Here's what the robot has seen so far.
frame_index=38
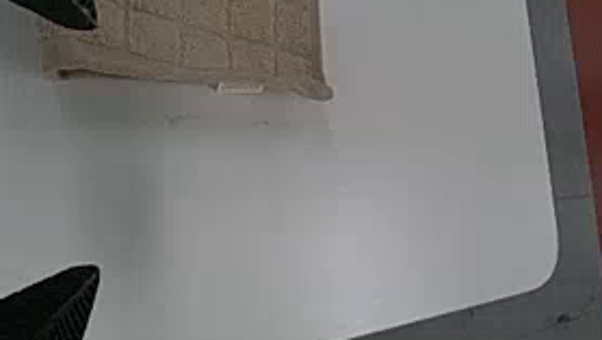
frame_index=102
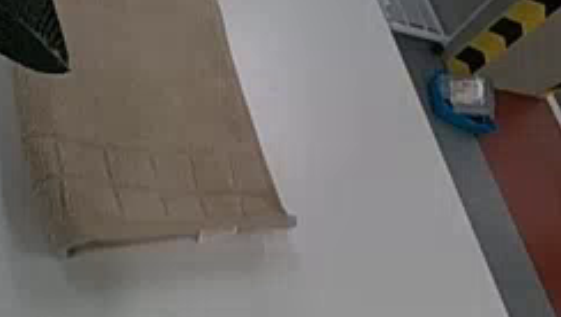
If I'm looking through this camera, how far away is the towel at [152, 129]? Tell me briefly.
Roughly 328 millimetres.

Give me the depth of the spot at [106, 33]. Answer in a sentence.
It's 348 millimetres away.

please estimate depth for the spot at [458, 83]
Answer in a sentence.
It's roughly 2148 millimetres from the lens.

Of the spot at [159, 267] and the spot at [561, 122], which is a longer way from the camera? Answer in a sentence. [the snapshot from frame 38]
The farther one is the spot at [561, 122].

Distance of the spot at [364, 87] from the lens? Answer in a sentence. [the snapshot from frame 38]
Its depth is about 324 millimetres.

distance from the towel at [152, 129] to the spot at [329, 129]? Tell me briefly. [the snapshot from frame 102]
Roughly 173 millimetres in a straight line.

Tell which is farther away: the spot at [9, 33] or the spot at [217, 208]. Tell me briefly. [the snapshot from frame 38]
Probably the spot at [217, 208].

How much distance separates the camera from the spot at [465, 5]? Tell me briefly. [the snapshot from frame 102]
Close to 2308 millimetres.

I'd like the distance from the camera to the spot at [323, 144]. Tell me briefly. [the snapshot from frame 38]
Estimated at 304 millimetres.

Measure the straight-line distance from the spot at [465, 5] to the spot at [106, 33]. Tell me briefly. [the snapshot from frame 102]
About 2257 millimetres, straight-line.

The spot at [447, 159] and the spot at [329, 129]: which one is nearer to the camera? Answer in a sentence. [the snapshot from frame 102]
The spot at [329, 129] is in front.

